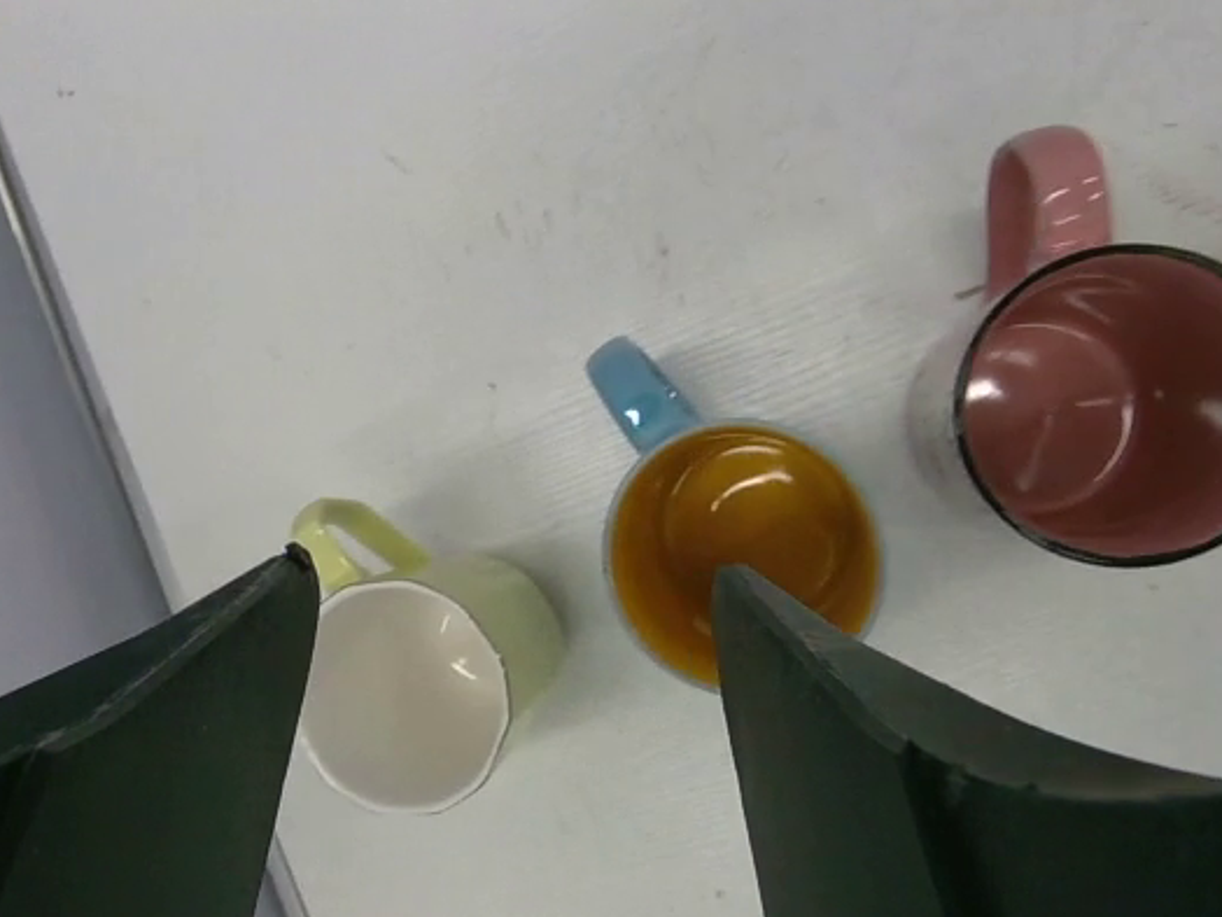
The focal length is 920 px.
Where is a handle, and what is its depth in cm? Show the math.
Position in the image: (1048, 185)
Endpoints: (1049, 127), (1049, 262)
Apparent size = 262 - 127 = 135 px
True size ≈ 3.9 cm
Distance from the camera = focal length · true size / apparent size = 920 · 3.9 / 135 = 26.6 cm
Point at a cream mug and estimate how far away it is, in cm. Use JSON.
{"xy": [437, 649], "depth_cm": 34.3}
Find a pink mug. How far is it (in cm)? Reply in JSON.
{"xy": [1111, 400], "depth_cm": 33.9}
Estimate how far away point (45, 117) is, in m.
0.47
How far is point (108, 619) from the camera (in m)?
0.47
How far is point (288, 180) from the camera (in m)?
0.43
